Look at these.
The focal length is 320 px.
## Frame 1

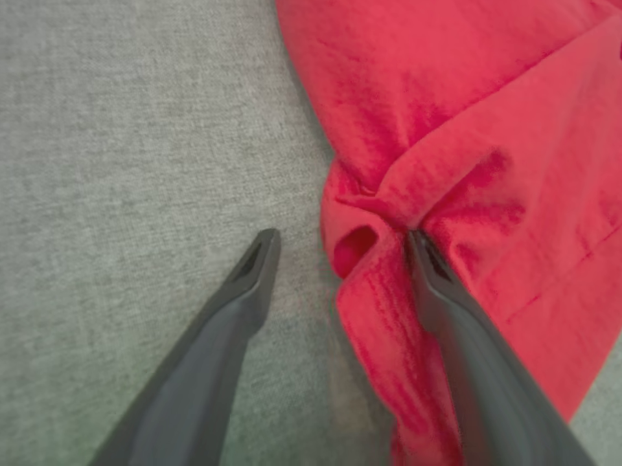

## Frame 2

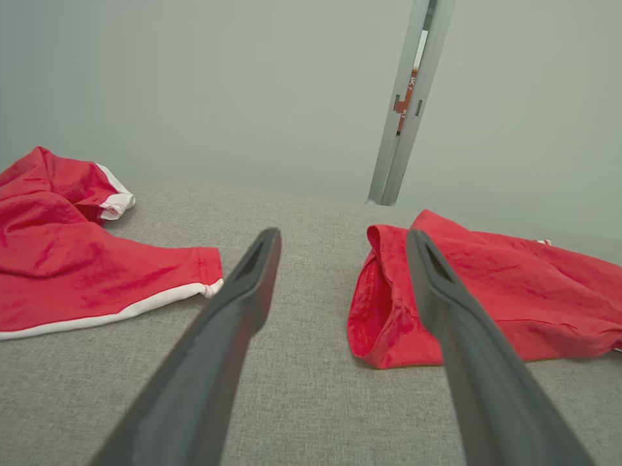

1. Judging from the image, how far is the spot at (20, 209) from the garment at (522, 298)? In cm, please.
44.9
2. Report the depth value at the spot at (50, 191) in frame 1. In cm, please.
8.6
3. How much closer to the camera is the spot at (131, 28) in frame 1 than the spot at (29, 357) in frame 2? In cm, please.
10.9
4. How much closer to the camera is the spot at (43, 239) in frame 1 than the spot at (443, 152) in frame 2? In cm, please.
65.8
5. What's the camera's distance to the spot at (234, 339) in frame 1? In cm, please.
7.2
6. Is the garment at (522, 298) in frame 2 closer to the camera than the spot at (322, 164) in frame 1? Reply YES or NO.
NO
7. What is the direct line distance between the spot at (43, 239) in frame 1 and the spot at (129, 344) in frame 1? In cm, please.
3.5
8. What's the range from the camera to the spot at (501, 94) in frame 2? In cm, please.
66.7
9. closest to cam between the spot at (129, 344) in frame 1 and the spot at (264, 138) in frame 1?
spot at (129, 344) in frame 1
